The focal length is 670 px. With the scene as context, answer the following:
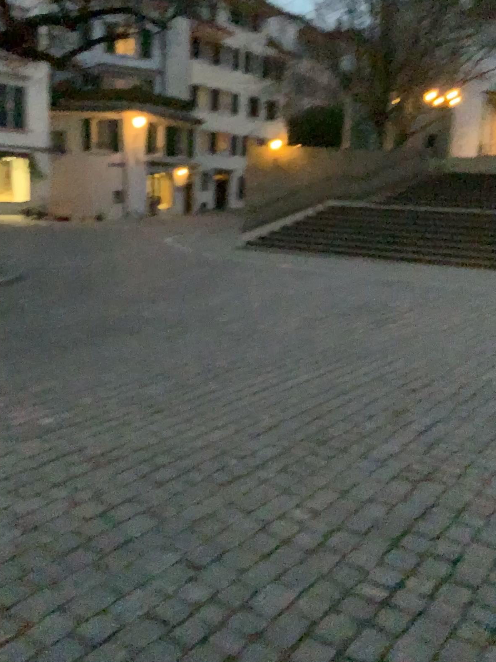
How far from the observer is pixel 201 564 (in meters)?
2.53

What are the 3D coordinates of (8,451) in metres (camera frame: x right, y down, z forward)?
(-1.27, 0.64, 3.58)

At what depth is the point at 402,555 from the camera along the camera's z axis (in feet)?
8.67

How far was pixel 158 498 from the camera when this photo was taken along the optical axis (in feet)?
10.1

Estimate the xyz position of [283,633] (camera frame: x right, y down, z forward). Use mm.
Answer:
(112, 953, 2146)

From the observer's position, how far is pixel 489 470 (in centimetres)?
354

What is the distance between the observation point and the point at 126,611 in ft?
7.31

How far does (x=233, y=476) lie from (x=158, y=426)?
0.87 m

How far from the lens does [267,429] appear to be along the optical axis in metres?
4.08

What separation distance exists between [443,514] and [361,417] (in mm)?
1395

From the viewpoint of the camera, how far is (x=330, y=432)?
160 inches

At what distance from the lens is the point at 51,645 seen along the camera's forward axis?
2055 mm

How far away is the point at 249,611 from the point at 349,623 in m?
0.33

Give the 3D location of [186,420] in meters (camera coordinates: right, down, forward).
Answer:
(-0.39, 0.56, 4.22)

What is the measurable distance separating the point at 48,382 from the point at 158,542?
252cm

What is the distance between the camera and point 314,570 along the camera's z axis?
2509 mm
